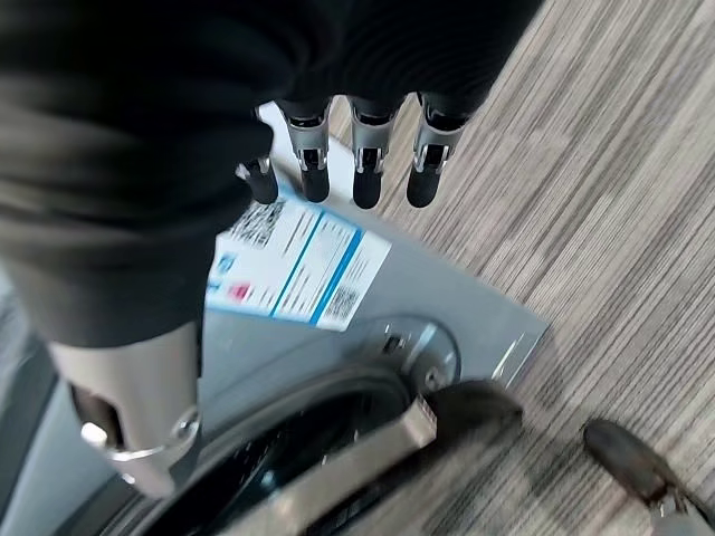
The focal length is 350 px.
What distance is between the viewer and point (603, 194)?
59.9 cm

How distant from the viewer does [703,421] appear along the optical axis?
0.47 metres

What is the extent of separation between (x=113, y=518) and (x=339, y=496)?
0.382ft

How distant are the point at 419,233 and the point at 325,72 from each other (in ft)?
2.52

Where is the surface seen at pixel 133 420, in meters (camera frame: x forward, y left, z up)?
(0.064, 0.037, -0.024)

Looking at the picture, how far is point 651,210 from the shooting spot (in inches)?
21.92

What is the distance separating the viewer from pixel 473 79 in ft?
0.24

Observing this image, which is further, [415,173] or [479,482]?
[479,482]

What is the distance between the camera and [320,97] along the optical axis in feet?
0.25

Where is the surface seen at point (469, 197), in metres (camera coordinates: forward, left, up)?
(0.746, -0.274, 0.186)

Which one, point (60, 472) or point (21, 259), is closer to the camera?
point (21, 259)

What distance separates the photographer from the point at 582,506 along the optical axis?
53.4 centimetres

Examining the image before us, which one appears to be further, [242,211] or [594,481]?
[594,481]

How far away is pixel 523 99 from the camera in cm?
71.2

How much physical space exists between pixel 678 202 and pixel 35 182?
75.4 cm

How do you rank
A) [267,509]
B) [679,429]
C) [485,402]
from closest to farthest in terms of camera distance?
1. [267,509]
2. [485,402]
3. [679,429]

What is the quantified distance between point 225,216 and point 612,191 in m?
0.73

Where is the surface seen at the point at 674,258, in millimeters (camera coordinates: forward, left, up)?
(530, -504, 40)

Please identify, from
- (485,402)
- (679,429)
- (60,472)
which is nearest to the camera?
(60,472)

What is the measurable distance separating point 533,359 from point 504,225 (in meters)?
0.26

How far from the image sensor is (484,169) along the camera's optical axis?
0.74m

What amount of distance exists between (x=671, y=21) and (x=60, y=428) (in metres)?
0.94

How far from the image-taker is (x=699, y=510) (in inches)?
17.73
